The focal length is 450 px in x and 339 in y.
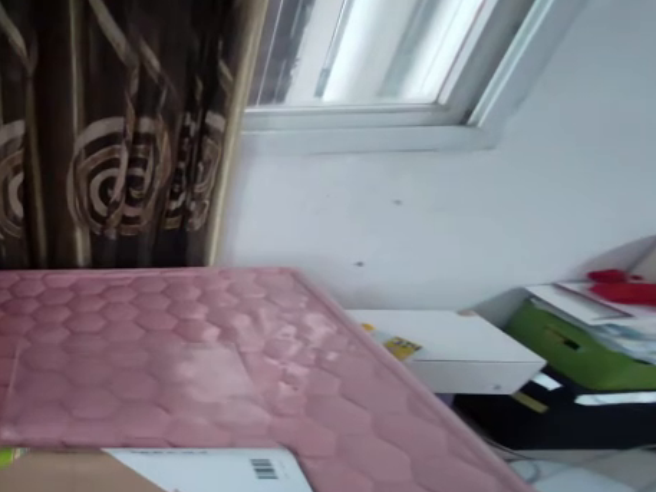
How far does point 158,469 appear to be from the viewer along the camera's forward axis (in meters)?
0.40

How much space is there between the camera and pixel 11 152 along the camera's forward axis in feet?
1.96

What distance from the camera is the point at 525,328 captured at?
1611 millimetres

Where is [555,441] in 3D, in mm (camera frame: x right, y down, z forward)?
(531, 679, 1562)

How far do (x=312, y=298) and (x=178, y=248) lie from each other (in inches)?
10.36

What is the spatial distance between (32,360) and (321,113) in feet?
2.74

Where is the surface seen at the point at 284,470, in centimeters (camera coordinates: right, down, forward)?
(-2.5, 28.6, 45.6)

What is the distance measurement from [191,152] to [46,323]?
1.440 ft

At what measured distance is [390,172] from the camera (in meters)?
1.17

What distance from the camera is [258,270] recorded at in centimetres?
91.8

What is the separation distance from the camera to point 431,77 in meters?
1.30

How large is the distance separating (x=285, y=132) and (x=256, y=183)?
0.13 m

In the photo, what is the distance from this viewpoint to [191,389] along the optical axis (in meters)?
0.54

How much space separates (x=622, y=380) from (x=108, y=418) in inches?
52.78

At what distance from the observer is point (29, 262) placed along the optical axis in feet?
2.51

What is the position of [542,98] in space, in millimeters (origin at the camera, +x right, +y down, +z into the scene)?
(323, -338, 1189)

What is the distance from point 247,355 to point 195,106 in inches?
19.61

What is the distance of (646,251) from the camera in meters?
1.68
